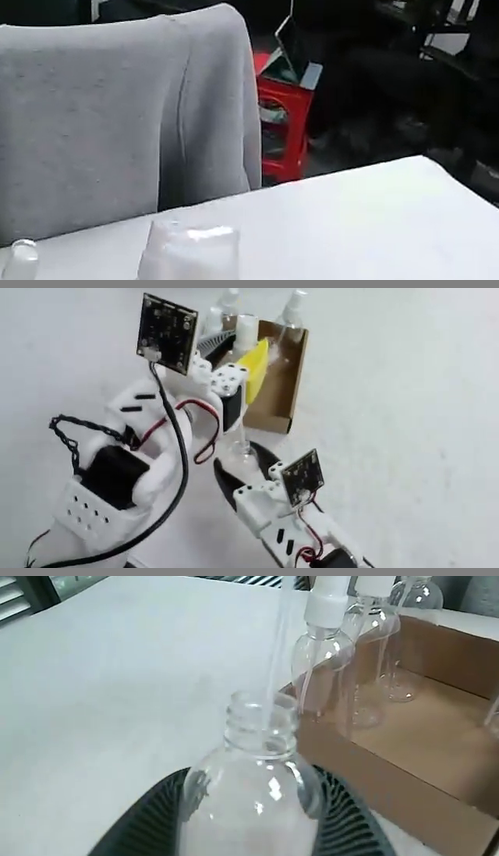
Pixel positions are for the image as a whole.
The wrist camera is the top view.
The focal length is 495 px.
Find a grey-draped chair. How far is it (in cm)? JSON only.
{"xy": [53, 109], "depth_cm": 48.4}
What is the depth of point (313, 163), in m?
1.885
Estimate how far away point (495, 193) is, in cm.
168.7
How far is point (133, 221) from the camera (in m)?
0.573
